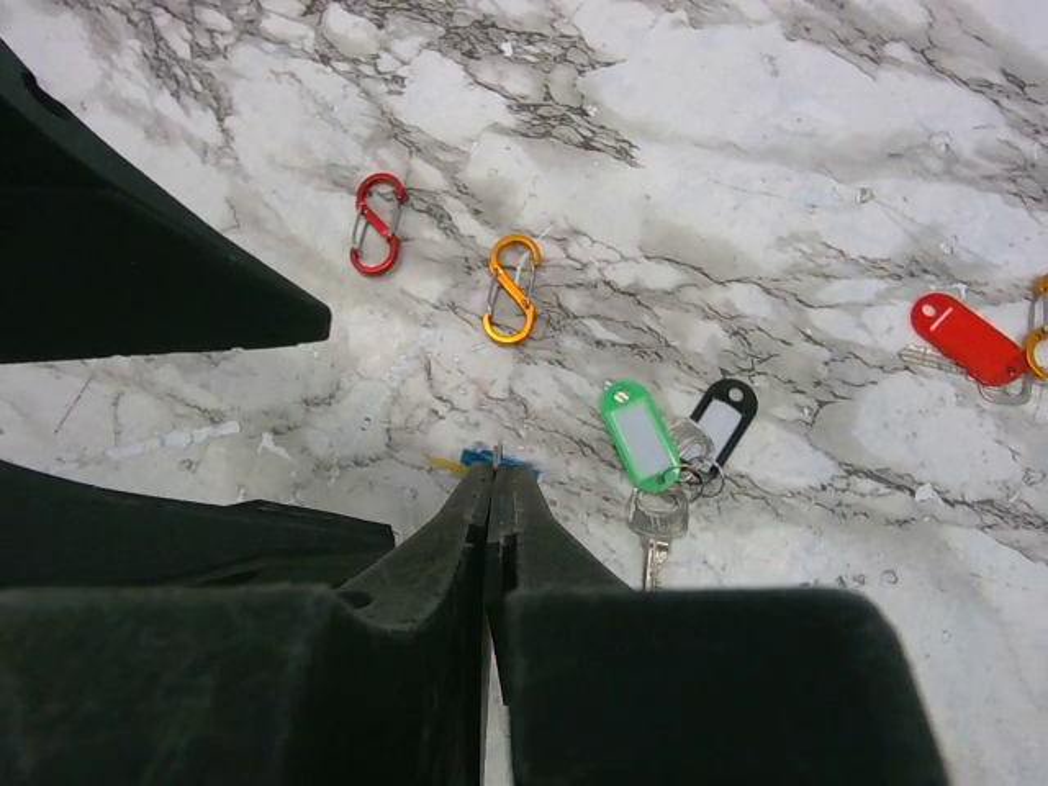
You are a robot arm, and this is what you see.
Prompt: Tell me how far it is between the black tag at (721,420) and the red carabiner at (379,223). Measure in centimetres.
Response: They're about 17.7 centimetres apart.

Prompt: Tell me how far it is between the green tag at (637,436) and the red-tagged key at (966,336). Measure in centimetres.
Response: They're about 14.4 centimetres apart.

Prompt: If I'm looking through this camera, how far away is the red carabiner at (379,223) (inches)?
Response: About 11.8 inches from the camera.

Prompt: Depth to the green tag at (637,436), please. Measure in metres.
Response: Roughly 0.267 metres.

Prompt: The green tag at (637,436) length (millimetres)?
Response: It comes to about 48 millimetres.

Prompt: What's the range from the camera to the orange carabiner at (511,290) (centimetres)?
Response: About 28.4 centimetres from the camera.

